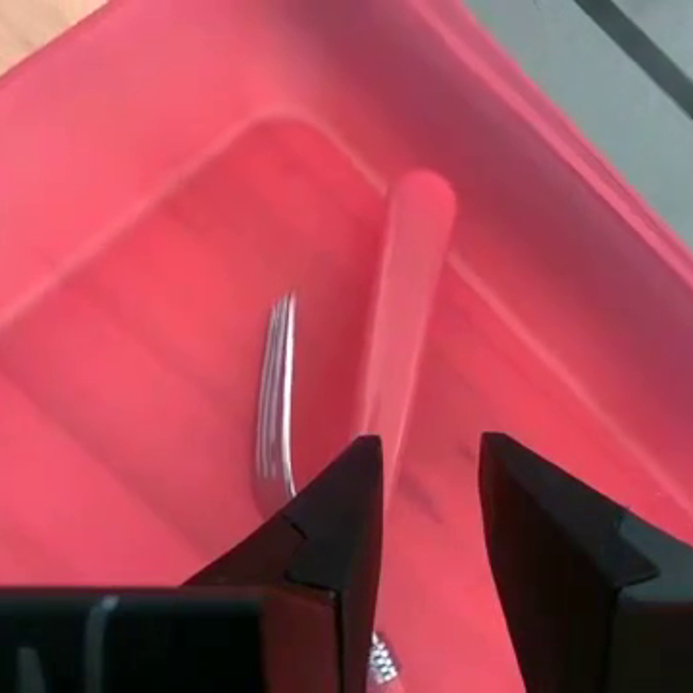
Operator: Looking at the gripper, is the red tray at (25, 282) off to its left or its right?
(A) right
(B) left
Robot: B
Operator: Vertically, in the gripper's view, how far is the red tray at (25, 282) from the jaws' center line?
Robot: 0.015 metres up
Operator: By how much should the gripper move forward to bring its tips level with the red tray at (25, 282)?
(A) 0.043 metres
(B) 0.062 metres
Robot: B
